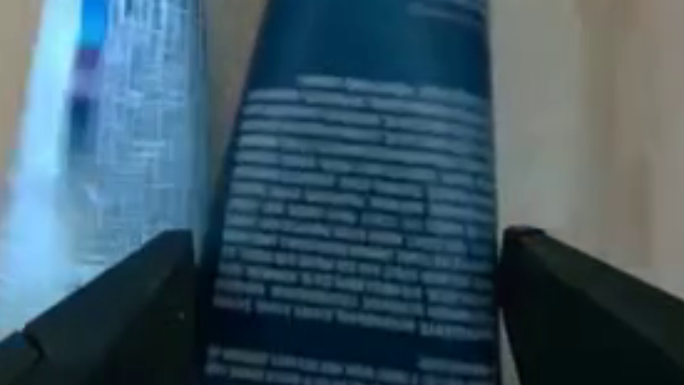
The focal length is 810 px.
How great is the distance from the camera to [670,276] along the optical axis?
12.3 centimetres

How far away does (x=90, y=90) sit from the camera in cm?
11.2

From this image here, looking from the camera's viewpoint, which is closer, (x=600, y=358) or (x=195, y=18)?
(x=600, y=358)

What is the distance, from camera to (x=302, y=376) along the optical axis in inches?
3.81

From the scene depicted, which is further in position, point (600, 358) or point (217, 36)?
point (217, 36)

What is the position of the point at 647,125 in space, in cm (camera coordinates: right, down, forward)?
(4.7, -1.1, 12.8)

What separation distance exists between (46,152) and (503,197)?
68 millimetres

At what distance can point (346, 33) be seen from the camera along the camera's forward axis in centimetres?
10.6

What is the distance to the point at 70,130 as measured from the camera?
4.41 inches

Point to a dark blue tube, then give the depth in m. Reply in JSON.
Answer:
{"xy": [366, 170], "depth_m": 0.102}

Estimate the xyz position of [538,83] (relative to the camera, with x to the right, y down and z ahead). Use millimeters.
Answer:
(30, -17, 129)

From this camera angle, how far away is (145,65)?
11.3cm

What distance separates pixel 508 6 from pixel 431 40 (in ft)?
0.103

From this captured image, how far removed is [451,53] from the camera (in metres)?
0.107

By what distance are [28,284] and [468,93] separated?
66 mm

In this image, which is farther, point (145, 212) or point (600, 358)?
point (145, 212)

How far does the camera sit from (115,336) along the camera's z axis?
0.073 meters
